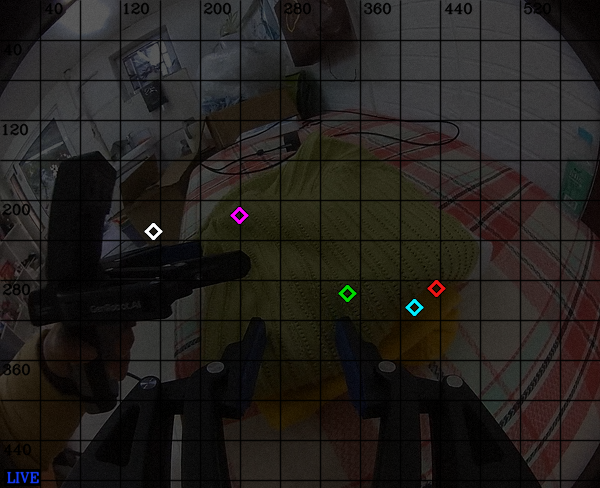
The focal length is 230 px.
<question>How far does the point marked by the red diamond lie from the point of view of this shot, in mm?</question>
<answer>Somewhere near 140 millimeters.</answer>
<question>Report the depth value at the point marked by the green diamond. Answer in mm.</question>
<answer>The camera is 126 millimeters from the point marked by the green diamond.</answer>
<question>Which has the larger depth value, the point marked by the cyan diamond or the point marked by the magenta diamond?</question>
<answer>I think the point marked by the magenta diamond.</answer>
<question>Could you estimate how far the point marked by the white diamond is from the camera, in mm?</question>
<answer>866 millimeters.</answer>
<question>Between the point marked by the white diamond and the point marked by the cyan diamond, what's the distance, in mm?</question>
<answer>Roughly 1042 millimeters in a straight line.</answer>
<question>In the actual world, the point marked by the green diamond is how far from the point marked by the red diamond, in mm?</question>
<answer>About 69 millimeters, straight-line.</answer>
